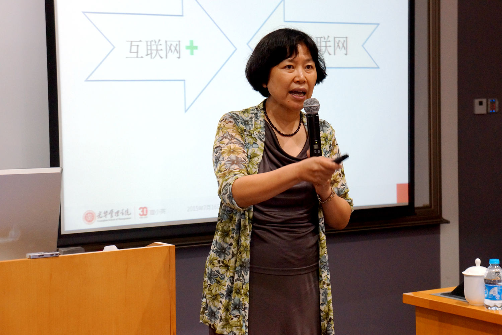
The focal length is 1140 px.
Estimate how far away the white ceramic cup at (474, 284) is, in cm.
352.0
